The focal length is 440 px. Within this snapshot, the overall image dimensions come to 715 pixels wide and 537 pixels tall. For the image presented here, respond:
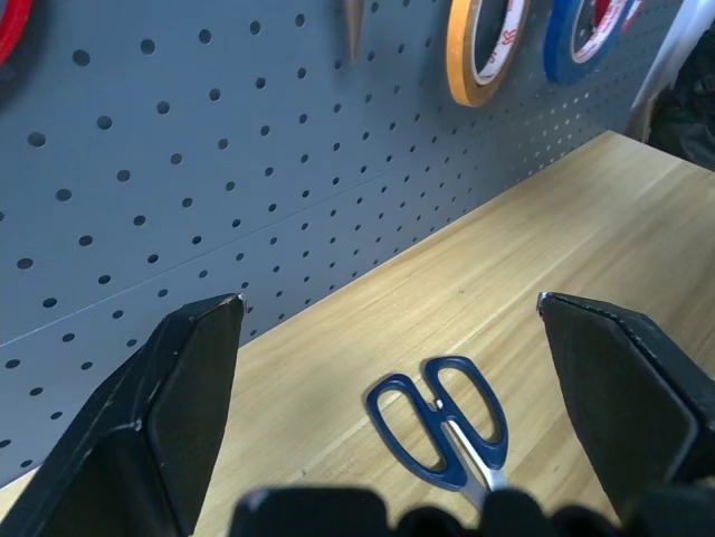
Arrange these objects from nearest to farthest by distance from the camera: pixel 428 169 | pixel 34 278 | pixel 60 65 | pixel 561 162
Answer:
pixel 60 65 → pixel 34 278 → pixel 428 169 → pixel 561 162

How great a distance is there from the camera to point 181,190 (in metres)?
0.22

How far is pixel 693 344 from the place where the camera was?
0.34 metres

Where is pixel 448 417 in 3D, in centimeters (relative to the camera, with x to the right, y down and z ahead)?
(5.9, 9.5, 28.5)

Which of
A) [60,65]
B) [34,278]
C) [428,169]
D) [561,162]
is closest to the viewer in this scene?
[60,65]

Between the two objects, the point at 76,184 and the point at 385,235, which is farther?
the point at 385,235

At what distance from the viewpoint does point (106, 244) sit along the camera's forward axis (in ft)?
0.69

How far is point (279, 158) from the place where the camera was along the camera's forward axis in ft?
0.83

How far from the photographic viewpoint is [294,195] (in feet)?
0.91

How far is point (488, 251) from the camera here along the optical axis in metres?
0.41

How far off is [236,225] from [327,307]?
11.9cm

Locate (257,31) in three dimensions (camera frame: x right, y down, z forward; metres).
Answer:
(-0.046, -0.111, 0.203)

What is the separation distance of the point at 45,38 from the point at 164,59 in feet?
0.14

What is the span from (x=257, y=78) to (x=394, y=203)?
0.17m

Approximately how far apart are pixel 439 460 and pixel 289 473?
0.09 meters

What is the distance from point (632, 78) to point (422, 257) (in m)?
0.40

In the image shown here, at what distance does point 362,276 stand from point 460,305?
0.279ft

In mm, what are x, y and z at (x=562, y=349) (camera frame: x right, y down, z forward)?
(45, 17, 97)

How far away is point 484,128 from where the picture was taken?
1.245 ft

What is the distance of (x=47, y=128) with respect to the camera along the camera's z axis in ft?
0.55

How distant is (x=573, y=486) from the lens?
0.27 m

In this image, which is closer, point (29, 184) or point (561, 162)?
point (29, 184)

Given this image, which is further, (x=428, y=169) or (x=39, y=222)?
(x=428, y=169)
